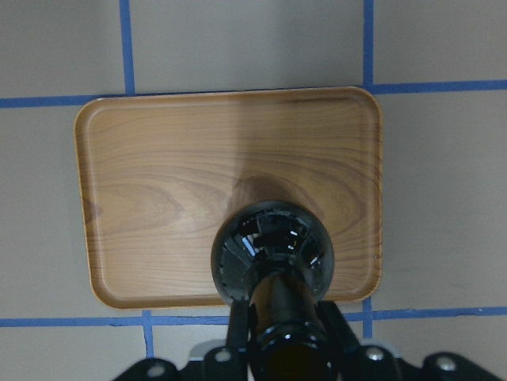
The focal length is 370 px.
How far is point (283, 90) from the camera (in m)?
0.368
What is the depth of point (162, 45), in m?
0.371
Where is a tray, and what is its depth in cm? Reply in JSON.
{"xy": [166, 160], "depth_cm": 38.4}
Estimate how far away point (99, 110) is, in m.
0.377
